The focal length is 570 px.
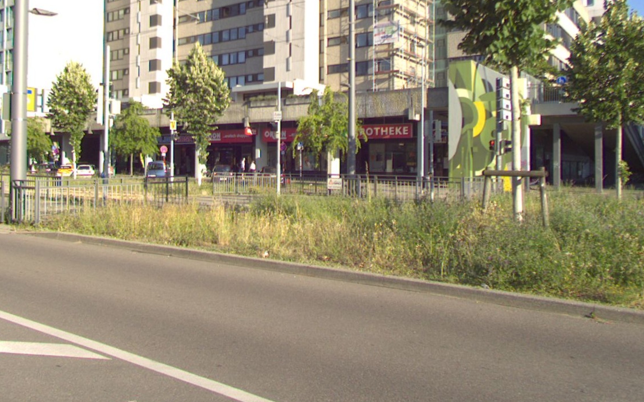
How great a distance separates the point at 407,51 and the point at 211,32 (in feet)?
77.8

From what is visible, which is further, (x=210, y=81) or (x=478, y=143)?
(x=478, y=143)

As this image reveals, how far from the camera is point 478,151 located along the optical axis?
3851 centimetres

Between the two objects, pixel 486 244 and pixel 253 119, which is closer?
pixel 486 244

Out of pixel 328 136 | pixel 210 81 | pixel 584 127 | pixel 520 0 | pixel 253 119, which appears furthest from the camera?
pixel 253 119

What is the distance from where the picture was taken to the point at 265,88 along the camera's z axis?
5416 cm

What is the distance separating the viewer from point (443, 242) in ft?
25.6

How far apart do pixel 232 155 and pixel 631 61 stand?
47.3 metres

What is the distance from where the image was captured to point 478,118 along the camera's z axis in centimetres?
3844

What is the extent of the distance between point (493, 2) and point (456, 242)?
3.24 metres

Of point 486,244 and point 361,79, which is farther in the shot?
point 361,79

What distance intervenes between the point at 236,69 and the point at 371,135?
1051 inches

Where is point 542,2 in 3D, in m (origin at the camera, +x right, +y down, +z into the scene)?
(2.70, -2.40, 7.38)

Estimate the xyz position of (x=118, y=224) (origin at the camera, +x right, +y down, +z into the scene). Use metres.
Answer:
(-3.75, 0.45, 10.24)

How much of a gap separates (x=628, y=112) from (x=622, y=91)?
0.86 metres

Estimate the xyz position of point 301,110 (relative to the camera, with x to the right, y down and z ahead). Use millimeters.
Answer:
(-1670, -6882, 44718)

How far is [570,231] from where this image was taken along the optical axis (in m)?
7.96

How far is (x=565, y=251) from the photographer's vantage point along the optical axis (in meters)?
7.13

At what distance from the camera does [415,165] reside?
157ft

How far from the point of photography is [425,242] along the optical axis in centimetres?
832

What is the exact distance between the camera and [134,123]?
47362mm

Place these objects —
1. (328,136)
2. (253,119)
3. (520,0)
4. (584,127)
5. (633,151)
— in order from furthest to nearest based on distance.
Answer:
(633,151)
(253,119)
(584,127)
(328,136)
(520,0)

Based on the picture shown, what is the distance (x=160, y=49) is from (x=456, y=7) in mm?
65510
